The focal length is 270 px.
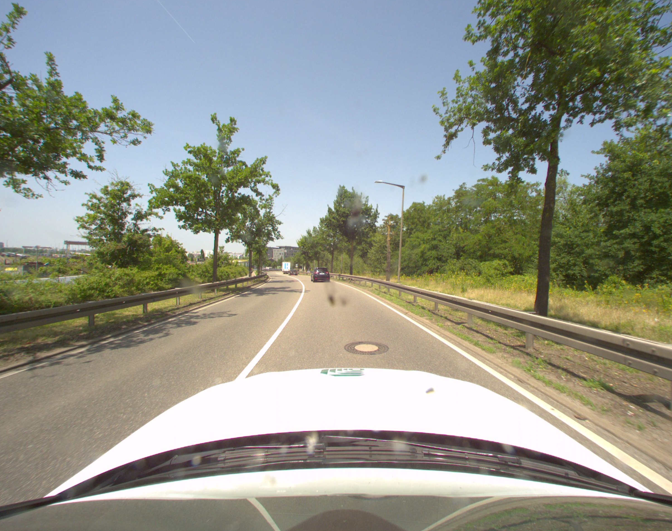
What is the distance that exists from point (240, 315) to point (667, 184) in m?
21.8

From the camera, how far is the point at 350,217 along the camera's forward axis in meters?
27.1

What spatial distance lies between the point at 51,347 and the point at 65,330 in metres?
1.59

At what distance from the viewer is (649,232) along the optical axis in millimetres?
13653

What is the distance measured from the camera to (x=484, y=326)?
646 centimetres

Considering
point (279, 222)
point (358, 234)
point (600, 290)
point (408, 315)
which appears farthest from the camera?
point (279, 222)

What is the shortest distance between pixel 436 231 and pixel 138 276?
31046mm

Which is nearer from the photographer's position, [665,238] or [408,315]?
[408,315]

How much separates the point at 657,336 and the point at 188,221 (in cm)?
1778

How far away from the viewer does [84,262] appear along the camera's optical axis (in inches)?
570

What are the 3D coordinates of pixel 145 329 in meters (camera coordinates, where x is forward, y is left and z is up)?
(7.08, 4.97, -1.65)

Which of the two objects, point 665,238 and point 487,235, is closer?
point 665,238

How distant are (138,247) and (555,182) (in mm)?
20411

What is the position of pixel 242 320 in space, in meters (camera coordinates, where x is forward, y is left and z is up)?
(8.25, 2.84, -1.64)

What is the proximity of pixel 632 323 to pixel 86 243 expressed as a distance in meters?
21.8

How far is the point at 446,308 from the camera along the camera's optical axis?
9156 millimetres

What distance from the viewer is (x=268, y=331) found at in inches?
260

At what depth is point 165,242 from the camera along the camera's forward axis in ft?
74.8

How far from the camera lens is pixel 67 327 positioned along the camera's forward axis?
6577mm

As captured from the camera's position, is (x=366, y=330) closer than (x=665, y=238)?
Yes

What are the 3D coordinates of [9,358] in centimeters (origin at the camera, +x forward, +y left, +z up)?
(447, 535, -151)

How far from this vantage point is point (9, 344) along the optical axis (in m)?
5.23

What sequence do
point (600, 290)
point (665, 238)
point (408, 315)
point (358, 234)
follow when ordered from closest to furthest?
point (408, 315) < point (600, 290) < point (665, 238) < point (358, 234)
